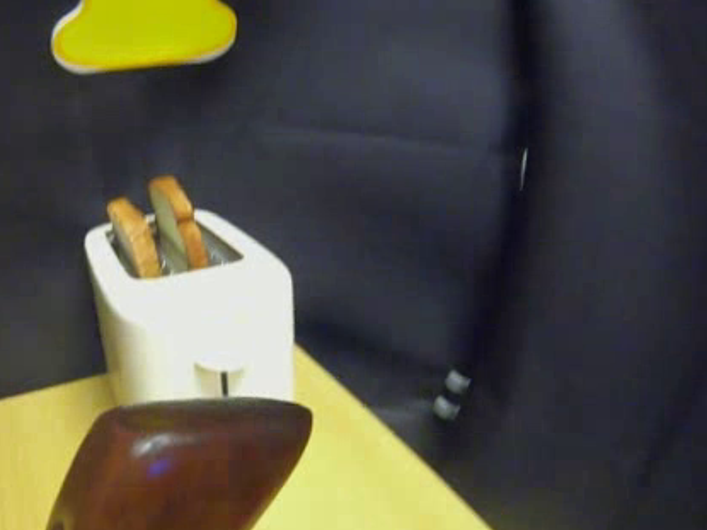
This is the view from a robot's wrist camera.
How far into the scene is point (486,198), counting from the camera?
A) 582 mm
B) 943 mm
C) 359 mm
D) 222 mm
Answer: A
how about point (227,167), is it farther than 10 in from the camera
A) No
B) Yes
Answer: B
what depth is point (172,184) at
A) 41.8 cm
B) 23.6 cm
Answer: A
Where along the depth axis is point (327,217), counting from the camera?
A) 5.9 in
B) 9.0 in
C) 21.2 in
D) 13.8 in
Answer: C
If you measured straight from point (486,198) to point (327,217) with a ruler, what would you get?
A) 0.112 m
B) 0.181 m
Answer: B
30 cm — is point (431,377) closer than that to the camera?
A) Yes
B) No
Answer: B
